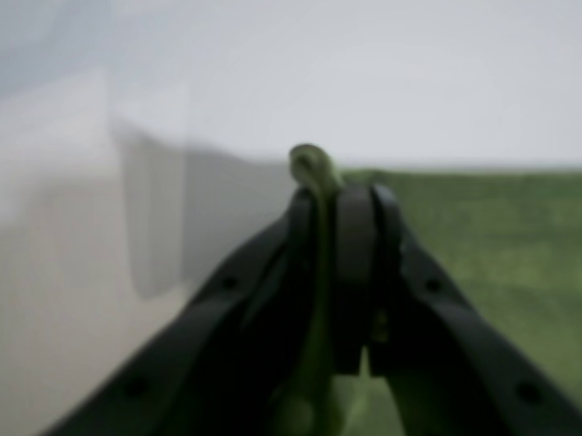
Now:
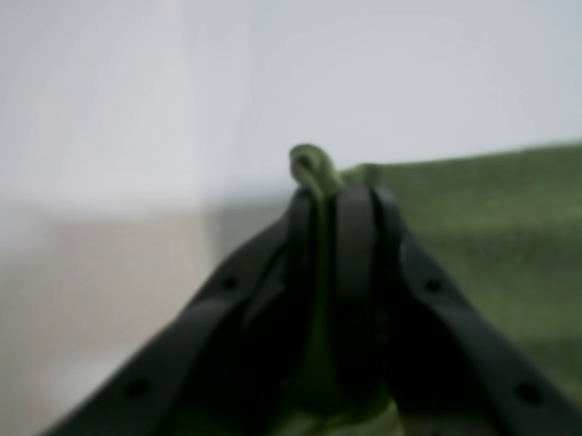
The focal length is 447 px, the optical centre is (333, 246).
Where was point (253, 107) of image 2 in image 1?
out of view
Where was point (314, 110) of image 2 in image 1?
out of view
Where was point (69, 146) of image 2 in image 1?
out of view
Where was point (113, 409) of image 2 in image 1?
on the gripper
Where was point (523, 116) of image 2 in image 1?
out of view
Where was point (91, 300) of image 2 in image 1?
out of view
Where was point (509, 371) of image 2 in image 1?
on the gripper
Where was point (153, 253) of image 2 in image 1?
out of view
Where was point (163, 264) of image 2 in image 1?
out of view
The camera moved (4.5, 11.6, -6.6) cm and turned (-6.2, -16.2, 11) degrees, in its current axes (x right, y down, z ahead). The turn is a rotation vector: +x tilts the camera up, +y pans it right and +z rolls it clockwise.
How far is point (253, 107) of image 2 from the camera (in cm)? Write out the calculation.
In image 1: out of view, so can't triangulate
Depth by eye: about 17.7 cm
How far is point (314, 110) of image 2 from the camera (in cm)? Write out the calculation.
In image 1: out of view, so can't triangulate
Depth by eye: about 17.6 cm
